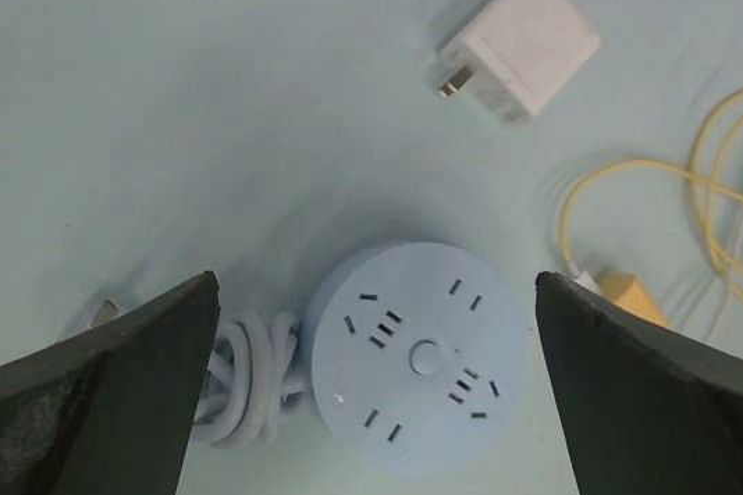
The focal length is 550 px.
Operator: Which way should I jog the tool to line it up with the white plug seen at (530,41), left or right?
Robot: Should be right.
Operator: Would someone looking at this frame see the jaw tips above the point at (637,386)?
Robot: Yes.
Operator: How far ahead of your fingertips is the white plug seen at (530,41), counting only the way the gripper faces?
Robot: Roughly 14.6 centimetres ahead of the tips.
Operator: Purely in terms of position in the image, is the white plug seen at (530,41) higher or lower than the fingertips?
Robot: In the image, the white plug seen at (530,41) appears higher than the fingertips.
